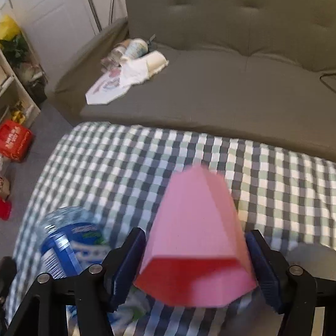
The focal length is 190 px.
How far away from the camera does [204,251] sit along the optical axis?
0.232ft

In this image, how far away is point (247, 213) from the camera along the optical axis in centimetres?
16.8

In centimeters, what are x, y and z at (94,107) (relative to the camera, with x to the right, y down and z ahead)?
(-28.2, -22.8, 66.2)

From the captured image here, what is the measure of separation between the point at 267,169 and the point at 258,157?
0.018m

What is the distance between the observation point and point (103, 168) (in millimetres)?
233

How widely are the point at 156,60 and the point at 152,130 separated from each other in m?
0.567

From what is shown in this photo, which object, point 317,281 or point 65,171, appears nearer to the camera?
point 317,281

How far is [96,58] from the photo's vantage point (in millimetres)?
714

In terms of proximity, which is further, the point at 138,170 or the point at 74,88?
the point at 74,88

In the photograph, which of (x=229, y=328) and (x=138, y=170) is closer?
(x=229, y=328)

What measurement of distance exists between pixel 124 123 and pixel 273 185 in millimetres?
527

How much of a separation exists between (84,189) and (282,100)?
60.6 cm

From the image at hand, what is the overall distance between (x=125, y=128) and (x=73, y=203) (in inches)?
4.74

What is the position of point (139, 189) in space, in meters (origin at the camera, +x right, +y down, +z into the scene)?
(-0.031, 0.023, 0.208)

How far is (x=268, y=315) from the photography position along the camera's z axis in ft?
0.266

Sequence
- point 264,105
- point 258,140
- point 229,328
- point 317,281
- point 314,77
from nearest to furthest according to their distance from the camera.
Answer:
point 317,281
point 229,328
point 258,140
point 264,105
point 314,77

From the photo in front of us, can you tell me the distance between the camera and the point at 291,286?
2.12 inches

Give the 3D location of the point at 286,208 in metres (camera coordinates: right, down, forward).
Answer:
(0.119, 0.040, 0.163)

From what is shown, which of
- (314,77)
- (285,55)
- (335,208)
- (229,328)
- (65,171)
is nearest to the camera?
(229,328)

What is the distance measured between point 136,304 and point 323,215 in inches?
7.76

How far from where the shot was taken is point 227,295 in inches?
3.06

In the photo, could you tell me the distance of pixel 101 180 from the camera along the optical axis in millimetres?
224

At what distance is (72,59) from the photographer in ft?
2.153
